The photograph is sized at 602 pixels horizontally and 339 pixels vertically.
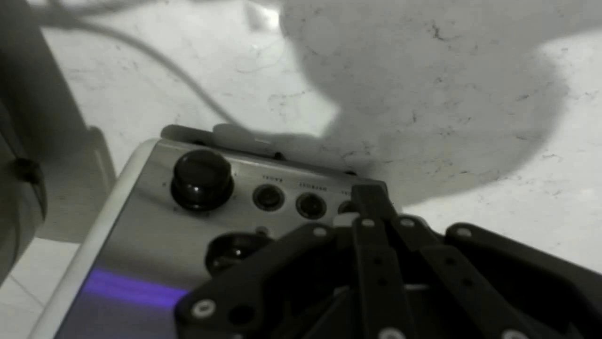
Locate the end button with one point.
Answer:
(347,206)

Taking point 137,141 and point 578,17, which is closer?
point 578,17

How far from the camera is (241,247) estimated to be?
0.520 ft

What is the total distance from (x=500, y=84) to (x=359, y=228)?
104 mm

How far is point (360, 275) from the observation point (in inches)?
3.59

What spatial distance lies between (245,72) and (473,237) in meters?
0.125

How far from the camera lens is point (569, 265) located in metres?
0.103

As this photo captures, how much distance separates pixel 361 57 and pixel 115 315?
15.2cm

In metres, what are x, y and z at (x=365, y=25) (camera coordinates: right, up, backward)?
(0.026, 0.062, -0.148)

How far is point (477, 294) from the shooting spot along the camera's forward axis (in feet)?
0.273

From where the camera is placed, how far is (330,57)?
0.161 m

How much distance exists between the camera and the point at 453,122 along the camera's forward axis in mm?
184

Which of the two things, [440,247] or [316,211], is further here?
[316,211]

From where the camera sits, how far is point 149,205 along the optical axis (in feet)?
0.546

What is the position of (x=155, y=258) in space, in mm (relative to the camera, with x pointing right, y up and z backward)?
(-66, -39, -153)

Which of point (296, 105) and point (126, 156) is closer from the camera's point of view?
point (296, 105)

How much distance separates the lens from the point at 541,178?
0.213 m

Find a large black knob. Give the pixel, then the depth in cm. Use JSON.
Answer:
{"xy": [202, 179], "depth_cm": 16.4}

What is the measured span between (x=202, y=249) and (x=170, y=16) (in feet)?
0.347
